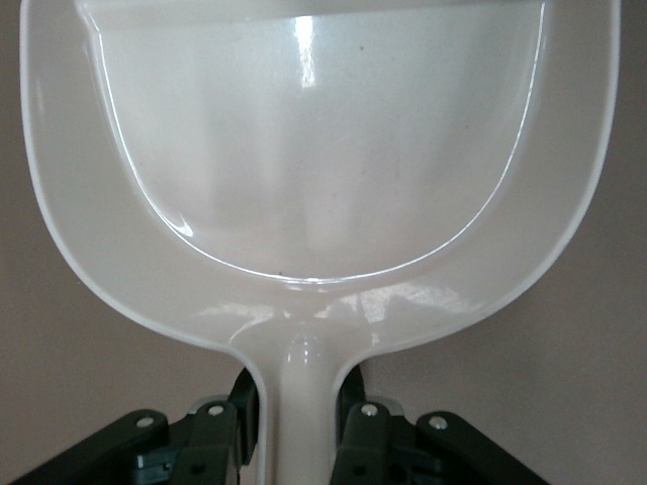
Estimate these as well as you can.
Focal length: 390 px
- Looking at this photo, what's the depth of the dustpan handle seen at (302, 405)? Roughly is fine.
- Around 0.14m.
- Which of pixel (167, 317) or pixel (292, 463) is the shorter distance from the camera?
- Pixel (292, 463).
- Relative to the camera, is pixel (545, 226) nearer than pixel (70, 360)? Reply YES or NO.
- YES.
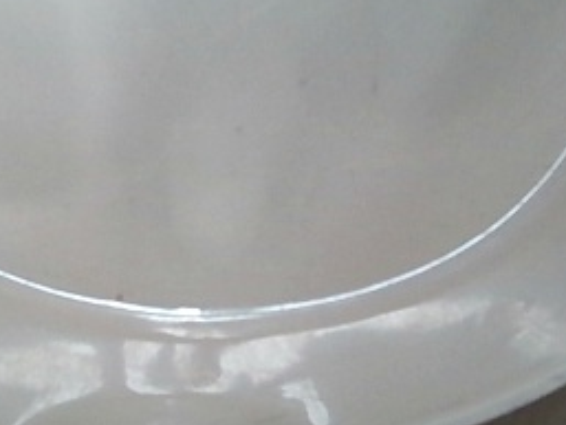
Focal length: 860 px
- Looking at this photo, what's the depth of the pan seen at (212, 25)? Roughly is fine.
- Around 0.19m.
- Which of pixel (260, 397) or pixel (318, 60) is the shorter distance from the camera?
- Pixel (260, 397).
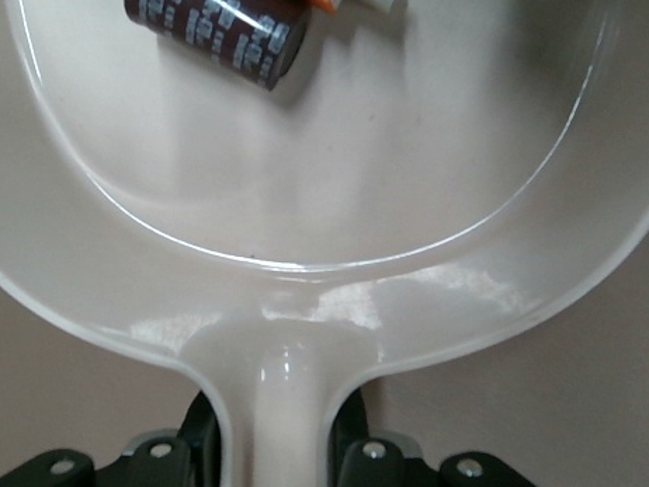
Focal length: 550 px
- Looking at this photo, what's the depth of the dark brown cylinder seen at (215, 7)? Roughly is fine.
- Around 0.17m.
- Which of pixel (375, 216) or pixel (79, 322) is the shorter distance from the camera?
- Pixel (79, 322).
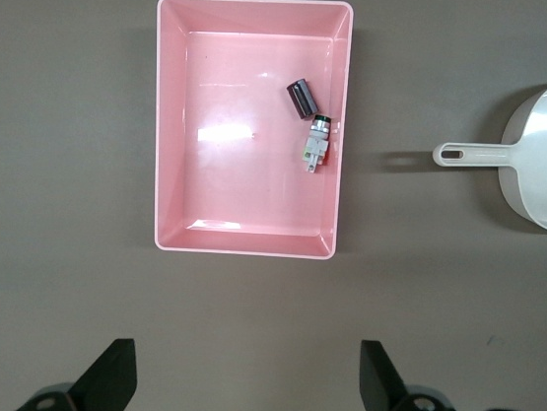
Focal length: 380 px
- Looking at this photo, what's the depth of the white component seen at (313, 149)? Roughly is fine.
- Around 0.56m.
